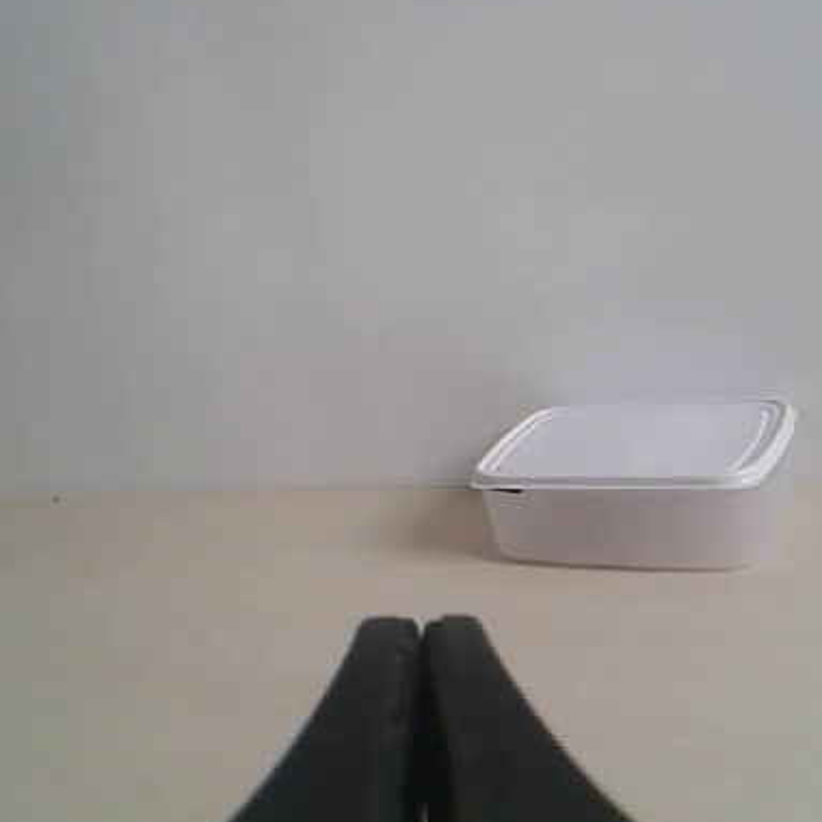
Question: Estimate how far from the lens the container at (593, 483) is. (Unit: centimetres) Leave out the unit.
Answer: 64.3

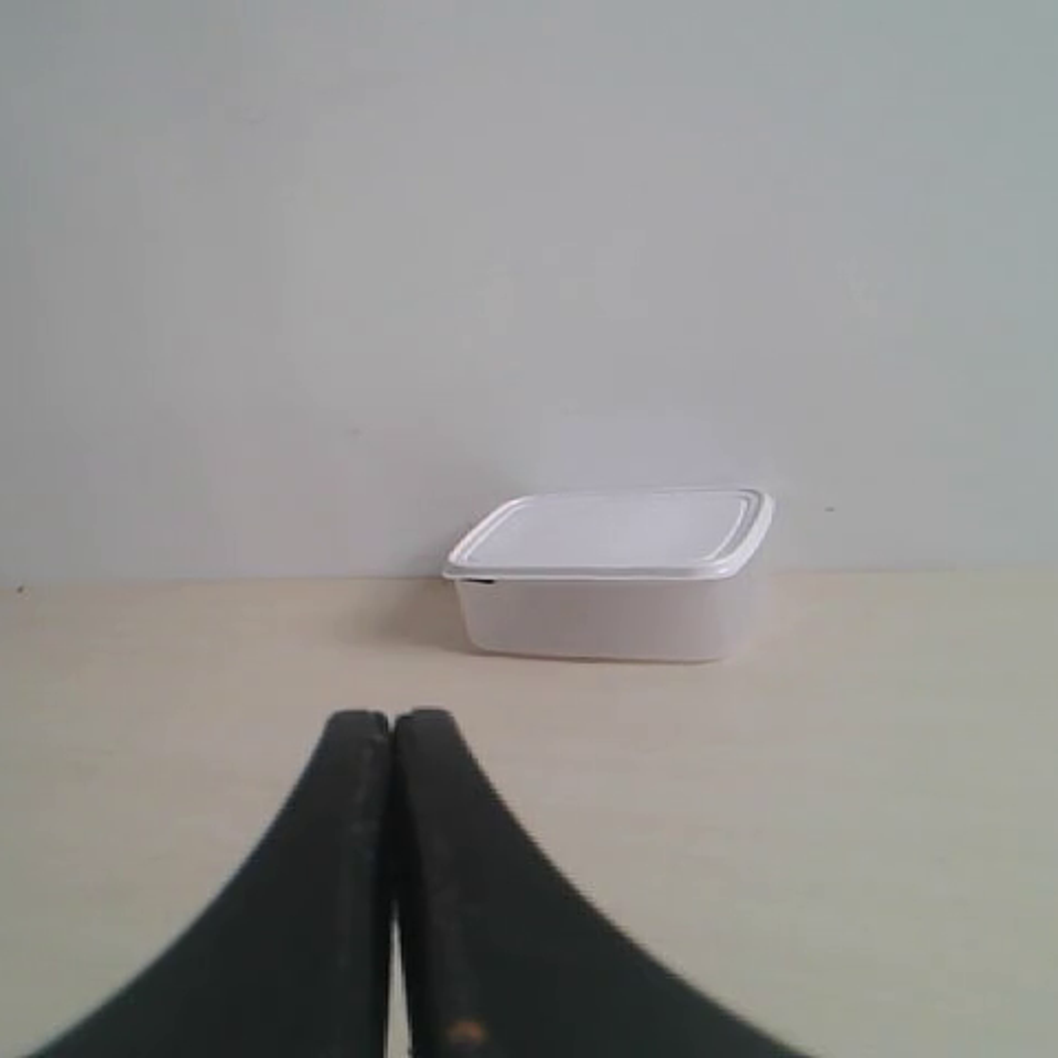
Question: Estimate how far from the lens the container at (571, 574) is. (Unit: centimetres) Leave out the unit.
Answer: 64.1

